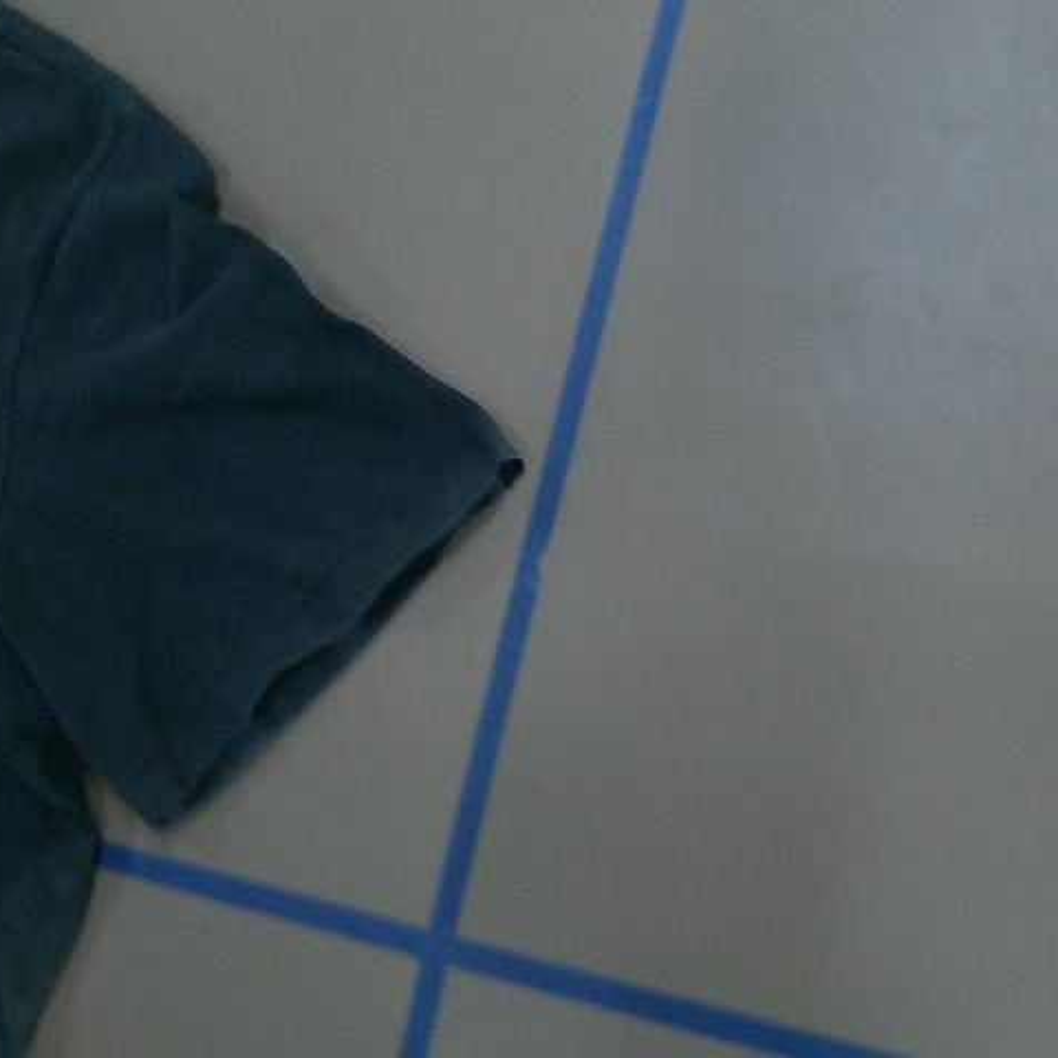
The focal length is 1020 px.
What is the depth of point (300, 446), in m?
0.39
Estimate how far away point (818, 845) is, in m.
0.34
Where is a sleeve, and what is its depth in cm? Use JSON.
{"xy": [239, 474], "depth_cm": 38.7}
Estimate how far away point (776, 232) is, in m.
0.38
